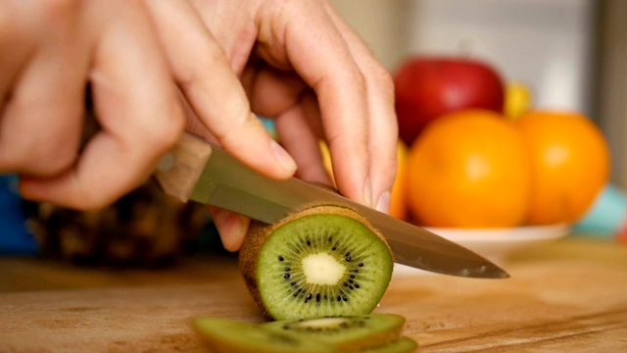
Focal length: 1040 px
> will need to grip the orange located at [468, 173], how wide is it
68 millimetres
> Estimate the physical length of the red apple from the picture.
67 millimetres
> Let me know the depth of the orange located at [468, 173].
562 millimetres
> Which is farther out, the red apple or the knife located at [295, 195]?
the red apple
